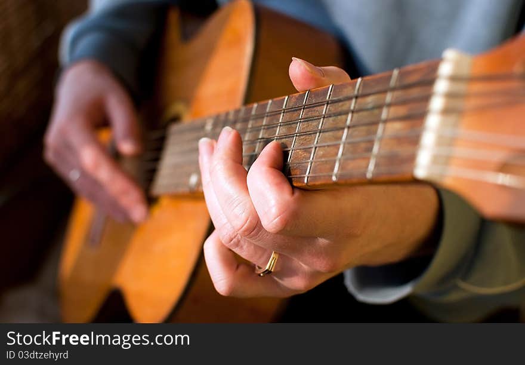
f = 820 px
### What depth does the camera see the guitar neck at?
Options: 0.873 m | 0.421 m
0.873 m

